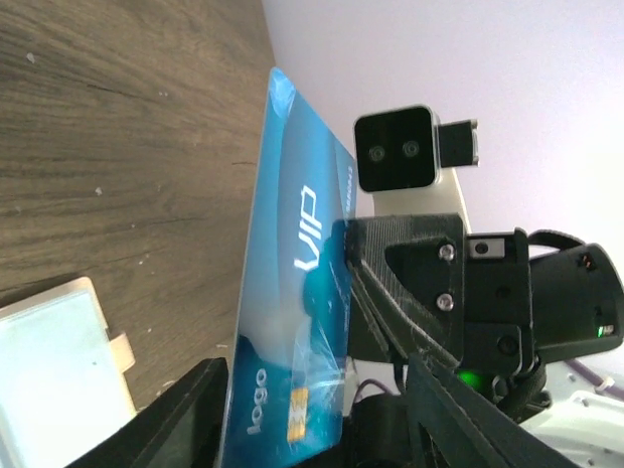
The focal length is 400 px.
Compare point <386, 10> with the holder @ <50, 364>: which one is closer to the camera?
the holder @ <50, 364>
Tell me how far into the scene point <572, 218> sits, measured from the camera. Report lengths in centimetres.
roughly 60.8cm
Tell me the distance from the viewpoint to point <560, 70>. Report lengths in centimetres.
roughly 59.1cm
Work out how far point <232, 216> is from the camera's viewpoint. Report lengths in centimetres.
roughly 43.1cm
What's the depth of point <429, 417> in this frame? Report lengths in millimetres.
roughly 78mm
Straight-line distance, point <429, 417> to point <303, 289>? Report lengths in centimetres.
roughly 4.0cm
